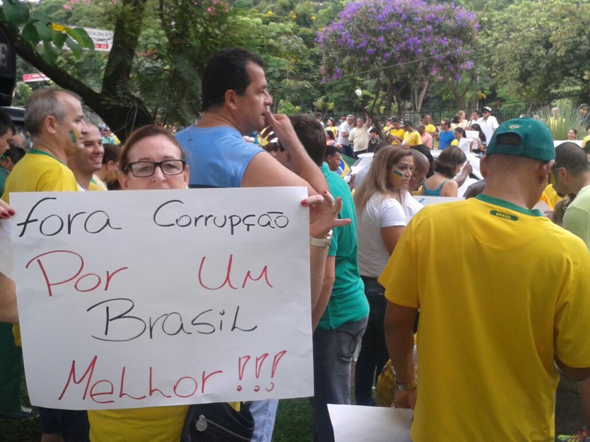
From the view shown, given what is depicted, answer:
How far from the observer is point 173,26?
4.94 m

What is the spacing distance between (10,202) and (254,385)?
90 centimetres

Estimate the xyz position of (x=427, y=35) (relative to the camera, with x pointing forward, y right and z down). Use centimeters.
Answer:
(2573, 472, -664)

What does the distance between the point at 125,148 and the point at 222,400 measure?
0.92 metres

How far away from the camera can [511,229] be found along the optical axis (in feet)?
7.62

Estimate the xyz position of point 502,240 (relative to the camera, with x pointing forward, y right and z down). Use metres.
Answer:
(2.32, 0.67, 0.06)

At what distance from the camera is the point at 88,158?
4.01 m

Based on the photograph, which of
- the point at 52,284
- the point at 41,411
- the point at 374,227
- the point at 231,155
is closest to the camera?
the point at 52,284

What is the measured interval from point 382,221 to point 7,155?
9.70 feet

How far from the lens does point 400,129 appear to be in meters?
19.9

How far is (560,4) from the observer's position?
34626 mm

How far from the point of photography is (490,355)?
2347 mm

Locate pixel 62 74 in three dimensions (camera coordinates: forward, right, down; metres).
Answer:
(5.52, -1.79, -1.13)

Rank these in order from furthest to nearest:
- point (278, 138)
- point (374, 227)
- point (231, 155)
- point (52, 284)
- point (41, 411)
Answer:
point (374, 227)
point (41, 411)
point (278, 138)
point (231, 155)
point (52, 284)

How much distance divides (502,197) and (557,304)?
39cm

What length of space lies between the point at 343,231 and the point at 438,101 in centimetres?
4560

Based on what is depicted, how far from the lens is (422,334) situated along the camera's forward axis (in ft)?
8.13

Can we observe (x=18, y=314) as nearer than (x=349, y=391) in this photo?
Yes

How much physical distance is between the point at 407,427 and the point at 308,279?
76 centimetres

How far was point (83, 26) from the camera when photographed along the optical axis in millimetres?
4820

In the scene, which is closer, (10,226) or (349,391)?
(10,226)

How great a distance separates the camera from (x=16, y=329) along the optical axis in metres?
3.50
